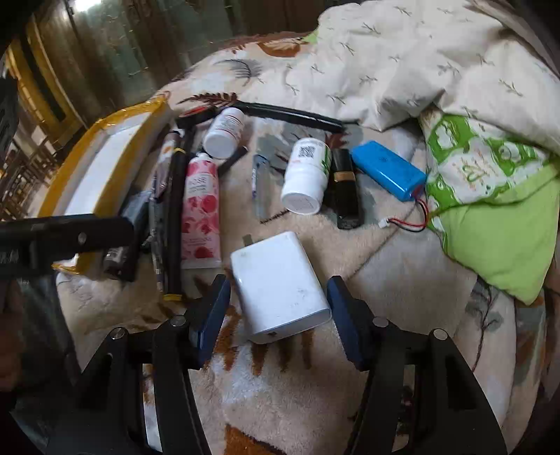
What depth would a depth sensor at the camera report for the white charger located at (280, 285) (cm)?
Roughly 11.4 cm from the viewpoint.
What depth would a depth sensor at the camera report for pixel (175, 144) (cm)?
Roughly 24.6 cm from the viewpoint.
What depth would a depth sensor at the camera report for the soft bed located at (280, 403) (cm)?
Roughly 11.4 cm from the viewpoint.
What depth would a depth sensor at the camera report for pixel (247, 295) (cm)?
Roughly 11.5 cm from the viewpoint.
